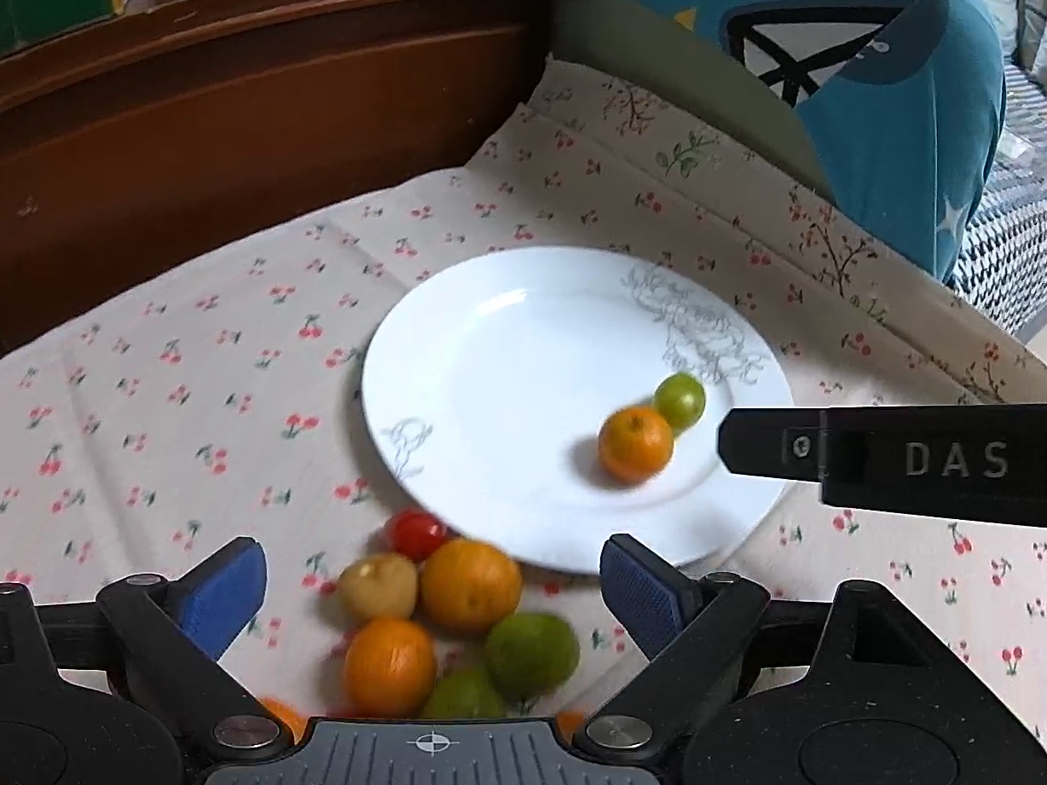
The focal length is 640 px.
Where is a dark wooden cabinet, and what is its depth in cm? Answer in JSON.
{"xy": [230, 145], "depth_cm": 37.3}
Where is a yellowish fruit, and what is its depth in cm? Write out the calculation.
Pixel: (380, 585)
Edge pixels: (335, 592), (419, 583)
Span in the image = sqrt((419 - 335)^2 + (592 - 583)^2) = 84 px
Physical span: about 2.9 cm
Distance = focal length * physical span / span in the image = 640 * 2.9 / 84 = 22.1 cm
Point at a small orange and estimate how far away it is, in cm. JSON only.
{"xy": [635, 443], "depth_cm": 24.3}
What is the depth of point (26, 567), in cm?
23.3
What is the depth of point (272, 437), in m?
0.284
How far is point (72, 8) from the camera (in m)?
0.258
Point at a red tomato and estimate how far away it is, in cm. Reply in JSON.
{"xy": [418, 532], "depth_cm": 22.5}
